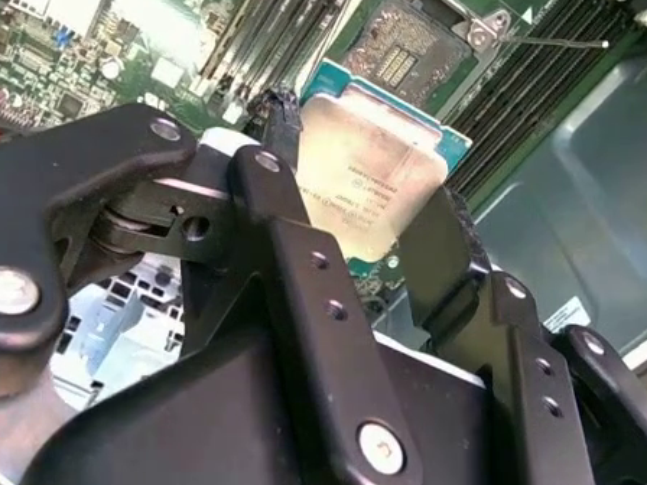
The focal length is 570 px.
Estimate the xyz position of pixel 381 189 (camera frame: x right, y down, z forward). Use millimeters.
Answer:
(15, -14, 151)

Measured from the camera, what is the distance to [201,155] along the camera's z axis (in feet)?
0.373

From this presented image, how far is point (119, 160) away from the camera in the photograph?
0.299 feet

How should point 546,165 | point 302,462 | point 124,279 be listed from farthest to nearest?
point 124,279 → point 546,165 → point 302,462

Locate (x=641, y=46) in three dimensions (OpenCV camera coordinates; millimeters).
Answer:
(157, -96, 276)

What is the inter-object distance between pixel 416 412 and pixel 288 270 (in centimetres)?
2.7

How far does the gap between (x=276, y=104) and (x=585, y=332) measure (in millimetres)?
85

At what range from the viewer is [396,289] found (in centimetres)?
37.0

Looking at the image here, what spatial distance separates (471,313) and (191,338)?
5.7 cm

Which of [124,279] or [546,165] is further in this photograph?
[124,279]

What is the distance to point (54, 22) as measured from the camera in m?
0.274

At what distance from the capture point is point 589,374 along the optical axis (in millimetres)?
107

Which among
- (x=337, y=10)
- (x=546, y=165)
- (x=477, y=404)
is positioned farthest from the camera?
(x=546, y=165)

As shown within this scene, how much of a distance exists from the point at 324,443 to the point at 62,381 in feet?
0.941

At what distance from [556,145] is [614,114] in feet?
0.107

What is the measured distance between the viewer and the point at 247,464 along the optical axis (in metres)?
0.063

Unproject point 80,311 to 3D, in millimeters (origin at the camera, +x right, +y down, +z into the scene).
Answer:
(-140, 39, 329)

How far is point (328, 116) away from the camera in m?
0.139

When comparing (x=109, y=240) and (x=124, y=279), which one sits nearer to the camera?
(x=109, y=240)

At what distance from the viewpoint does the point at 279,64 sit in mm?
283

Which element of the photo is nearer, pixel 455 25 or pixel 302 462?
pixel 302 462

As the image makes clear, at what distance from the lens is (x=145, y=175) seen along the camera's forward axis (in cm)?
9.6

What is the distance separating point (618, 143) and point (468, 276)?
180 mm
